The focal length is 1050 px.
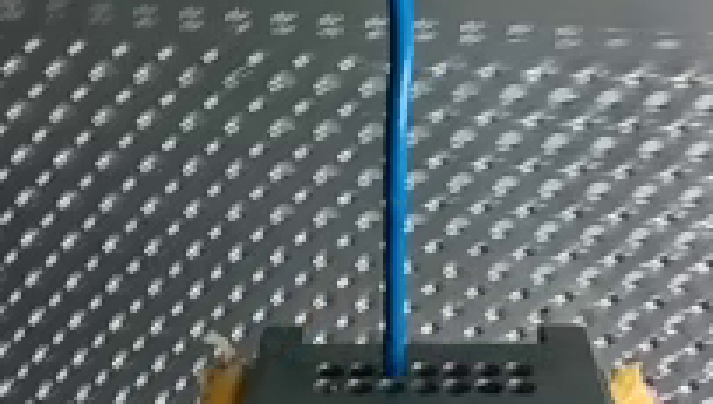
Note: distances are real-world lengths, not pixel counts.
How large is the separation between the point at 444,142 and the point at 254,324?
128mm

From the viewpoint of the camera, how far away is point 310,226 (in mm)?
481

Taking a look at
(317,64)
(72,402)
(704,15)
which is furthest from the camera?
(72,402)

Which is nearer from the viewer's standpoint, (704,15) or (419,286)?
(704,15)

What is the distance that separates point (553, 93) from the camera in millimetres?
443

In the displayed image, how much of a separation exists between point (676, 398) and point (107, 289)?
10.70 inches

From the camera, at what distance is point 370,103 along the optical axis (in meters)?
0.458

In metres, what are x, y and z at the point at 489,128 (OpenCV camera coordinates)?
(0.057, -0.032, 0.453)

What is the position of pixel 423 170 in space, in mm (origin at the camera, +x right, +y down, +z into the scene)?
(29, -14, 463)

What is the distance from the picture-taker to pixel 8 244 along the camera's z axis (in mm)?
509

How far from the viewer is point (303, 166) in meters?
0.472

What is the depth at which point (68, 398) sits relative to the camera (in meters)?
0.531

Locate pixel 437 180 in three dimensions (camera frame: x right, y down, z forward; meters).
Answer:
(0.036, -0.009, 0.463)

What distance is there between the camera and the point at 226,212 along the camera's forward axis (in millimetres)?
485

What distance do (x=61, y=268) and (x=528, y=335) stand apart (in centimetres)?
22.3

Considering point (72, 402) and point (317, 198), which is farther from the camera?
point (72, 402)

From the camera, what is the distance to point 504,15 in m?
0.437

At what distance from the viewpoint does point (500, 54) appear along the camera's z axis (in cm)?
44.2

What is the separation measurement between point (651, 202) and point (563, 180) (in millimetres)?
39

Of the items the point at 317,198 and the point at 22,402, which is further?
the point at 22,402

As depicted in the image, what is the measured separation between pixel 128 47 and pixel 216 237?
9.2 cm

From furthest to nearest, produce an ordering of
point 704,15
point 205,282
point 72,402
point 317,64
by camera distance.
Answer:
point 72,402 > point 205,282 > point 317,64 > point 704,15

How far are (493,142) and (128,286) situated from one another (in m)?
0.187
